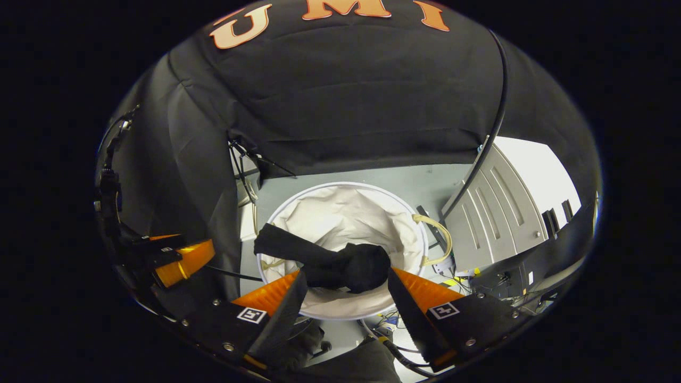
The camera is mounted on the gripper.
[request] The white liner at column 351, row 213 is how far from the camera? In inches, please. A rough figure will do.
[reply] 21 inches
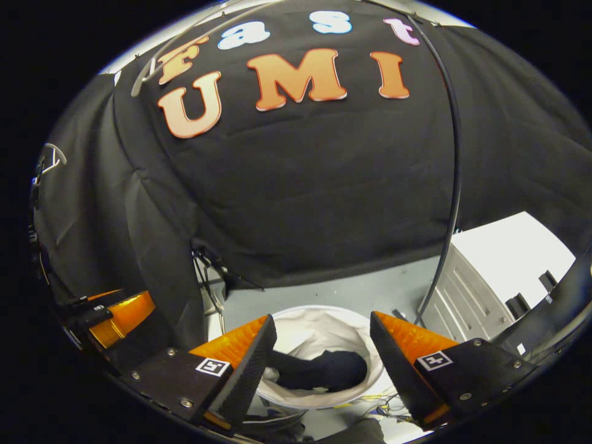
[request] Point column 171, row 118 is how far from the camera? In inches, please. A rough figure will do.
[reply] 26 inches
